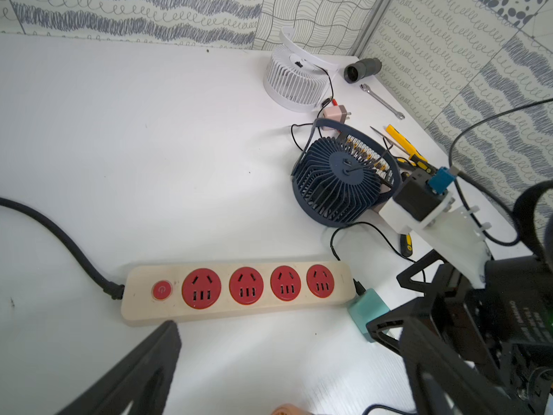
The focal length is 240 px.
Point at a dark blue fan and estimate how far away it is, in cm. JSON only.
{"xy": [342, 169], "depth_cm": 35.7}
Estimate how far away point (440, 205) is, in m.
0.194
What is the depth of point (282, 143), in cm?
43.8
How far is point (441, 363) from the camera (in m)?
0.072
